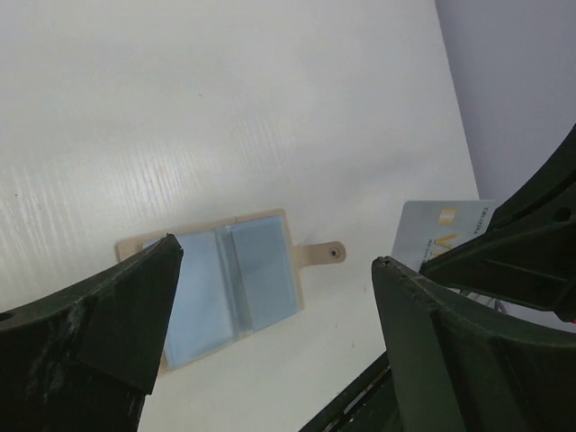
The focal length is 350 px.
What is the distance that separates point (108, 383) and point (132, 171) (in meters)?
0.200

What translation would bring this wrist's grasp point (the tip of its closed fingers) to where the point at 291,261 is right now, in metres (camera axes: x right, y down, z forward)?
(0.007, 0.022, 0.198)

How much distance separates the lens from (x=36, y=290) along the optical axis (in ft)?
0.707

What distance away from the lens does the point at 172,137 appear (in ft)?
0.931

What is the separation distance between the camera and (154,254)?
13.5 cm

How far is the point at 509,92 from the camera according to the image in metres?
0.614

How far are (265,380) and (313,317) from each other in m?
0.080

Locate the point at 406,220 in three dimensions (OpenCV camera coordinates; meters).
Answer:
(0.067, 0.000, 0.205)

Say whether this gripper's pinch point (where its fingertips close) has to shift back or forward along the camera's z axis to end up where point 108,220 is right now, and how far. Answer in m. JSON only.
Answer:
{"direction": "forward", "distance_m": 0.097}

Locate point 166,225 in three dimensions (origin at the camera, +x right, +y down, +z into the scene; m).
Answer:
(-0.096, 0.004, 0.273)

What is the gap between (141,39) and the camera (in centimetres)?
27.6

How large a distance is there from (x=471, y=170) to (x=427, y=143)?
158 mm

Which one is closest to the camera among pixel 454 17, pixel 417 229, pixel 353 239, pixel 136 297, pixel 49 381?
pixel 49 381

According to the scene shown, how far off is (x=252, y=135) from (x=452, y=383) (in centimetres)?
29.2

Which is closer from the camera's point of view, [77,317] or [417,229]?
[77,317]

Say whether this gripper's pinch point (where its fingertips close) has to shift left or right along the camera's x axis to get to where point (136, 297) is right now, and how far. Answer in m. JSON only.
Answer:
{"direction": "left", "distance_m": 0.041}

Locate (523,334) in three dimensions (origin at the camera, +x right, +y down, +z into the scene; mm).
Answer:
(44, 21, 66)

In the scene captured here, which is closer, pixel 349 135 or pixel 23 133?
pixel 23 133

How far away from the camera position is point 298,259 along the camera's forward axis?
35.7cm

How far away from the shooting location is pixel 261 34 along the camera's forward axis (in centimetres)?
35.7

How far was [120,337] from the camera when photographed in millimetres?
97

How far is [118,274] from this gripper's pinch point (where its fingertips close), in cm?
6.2

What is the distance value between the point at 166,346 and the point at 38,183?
14.1 cm

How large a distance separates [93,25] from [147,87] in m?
0.053

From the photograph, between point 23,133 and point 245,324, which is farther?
point 245,324

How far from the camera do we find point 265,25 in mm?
362

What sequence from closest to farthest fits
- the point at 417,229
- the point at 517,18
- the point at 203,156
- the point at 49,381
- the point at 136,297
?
the point at 49,381 → the point at 136,297 → the point at 417,229 → the point at 203,156 → the point at 517,18
